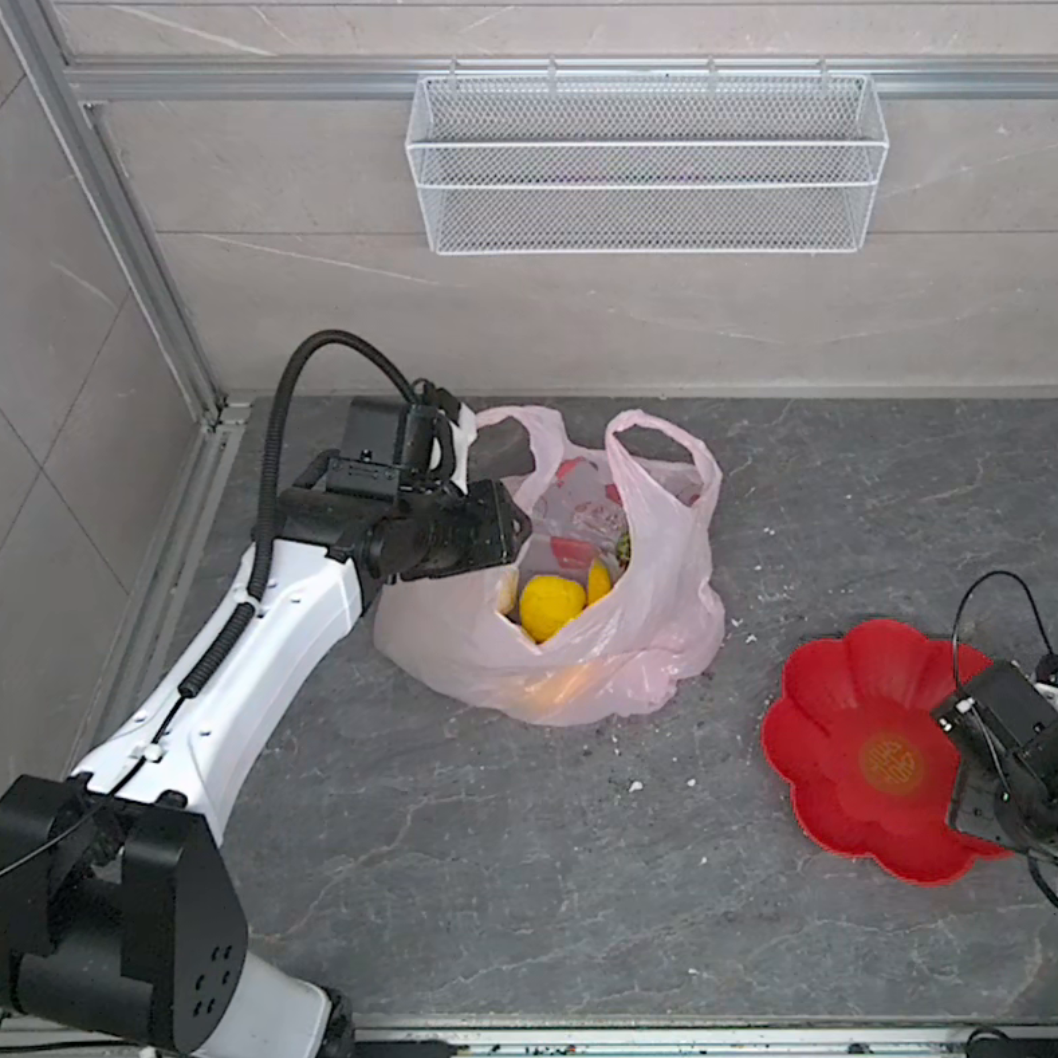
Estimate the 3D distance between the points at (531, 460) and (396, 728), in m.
0.296
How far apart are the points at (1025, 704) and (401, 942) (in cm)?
54.8
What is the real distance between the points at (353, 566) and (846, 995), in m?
0.552
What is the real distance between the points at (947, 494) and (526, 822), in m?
0.603
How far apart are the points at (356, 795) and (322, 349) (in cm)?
45.6
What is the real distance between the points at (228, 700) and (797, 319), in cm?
85.3
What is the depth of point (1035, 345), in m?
1.218
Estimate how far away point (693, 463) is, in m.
0.972
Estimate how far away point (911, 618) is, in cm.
102.3
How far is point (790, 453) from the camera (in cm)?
117.8
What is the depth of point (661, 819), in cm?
89.0
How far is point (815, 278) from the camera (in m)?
1.139
